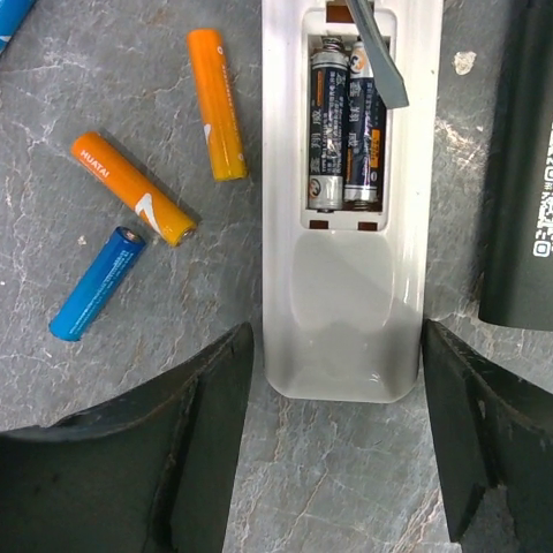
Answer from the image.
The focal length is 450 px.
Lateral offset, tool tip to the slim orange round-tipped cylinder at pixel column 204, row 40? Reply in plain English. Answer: Best guess: 37 millimetres left.
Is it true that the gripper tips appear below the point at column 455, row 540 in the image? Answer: No.
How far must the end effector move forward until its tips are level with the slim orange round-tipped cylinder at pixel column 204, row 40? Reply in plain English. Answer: 53 millimetres forward.
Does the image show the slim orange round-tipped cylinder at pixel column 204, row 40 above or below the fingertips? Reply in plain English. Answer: In the image, the slim orange round-tipped cylinder at pixel column 204, row 40 is above the fingertips.
